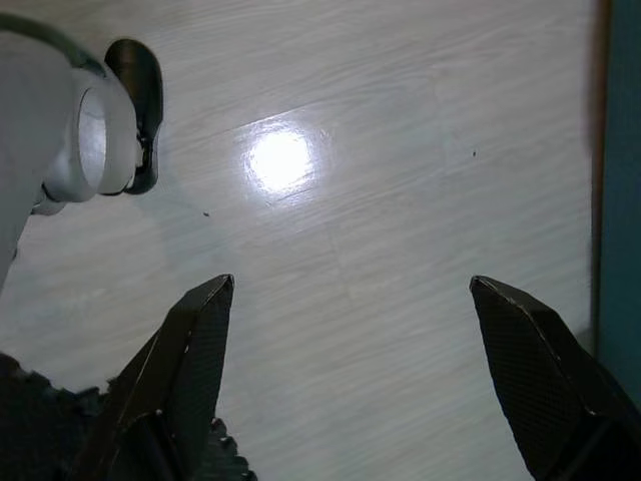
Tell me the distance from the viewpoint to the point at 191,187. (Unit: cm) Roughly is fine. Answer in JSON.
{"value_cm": 57}
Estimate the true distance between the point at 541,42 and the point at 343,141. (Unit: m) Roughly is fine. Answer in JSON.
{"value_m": 0.33}
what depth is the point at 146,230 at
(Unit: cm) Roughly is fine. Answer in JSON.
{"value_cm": 58}
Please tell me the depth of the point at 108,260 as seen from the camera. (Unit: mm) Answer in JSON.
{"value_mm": 572}
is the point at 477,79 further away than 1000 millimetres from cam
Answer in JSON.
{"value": false}
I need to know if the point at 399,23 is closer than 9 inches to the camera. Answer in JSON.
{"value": false}
